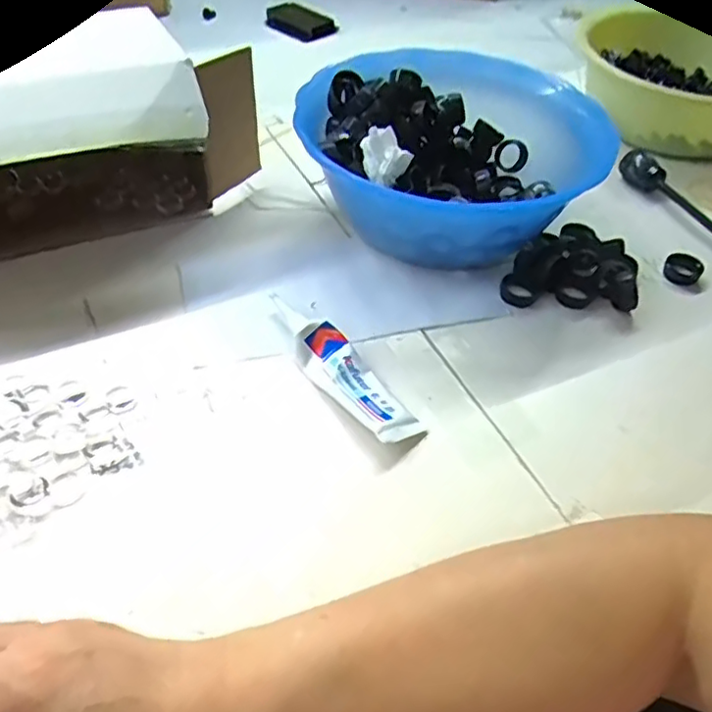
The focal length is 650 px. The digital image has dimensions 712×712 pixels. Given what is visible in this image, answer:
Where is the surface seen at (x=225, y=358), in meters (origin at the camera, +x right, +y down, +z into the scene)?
(-0.090, 0.002, 0.446)

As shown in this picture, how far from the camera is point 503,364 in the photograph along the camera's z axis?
45.0cm

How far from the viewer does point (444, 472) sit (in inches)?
15.46

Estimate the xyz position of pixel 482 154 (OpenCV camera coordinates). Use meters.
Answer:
(0.112, -0.179, 0.573)

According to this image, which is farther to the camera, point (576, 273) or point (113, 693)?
point (576, 273)

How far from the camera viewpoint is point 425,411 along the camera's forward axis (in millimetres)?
421

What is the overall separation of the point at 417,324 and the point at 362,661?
0.843 feet

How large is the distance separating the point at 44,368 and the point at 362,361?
0.700ft

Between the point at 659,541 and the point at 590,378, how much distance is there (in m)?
0.174

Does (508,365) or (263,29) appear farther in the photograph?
(263,29)

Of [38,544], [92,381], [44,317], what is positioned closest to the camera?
[38,544]

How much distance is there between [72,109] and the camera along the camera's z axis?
1.437ft

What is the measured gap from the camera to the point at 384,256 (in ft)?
1.685

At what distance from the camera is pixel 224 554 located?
0.362 metres

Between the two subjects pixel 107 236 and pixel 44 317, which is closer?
pixel 44 317

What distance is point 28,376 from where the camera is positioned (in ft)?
1.405

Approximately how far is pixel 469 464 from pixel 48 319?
1.034ft

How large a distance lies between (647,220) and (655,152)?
118mm

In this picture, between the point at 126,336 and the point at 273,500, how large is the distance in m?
0.169

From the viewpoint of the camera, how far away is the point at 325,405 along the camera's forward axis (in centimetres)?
41.4

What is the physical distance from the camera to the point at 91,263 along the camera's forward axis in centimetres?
50.7

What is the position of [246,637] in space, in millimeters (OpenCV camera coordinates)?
(-47, 122, 279)

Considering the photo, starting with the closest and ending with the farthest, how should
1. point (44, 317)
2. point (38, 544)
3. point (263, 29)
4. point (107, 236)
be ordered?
point (38, 544), point (44, 317), point (107, 236), point (263, 29)
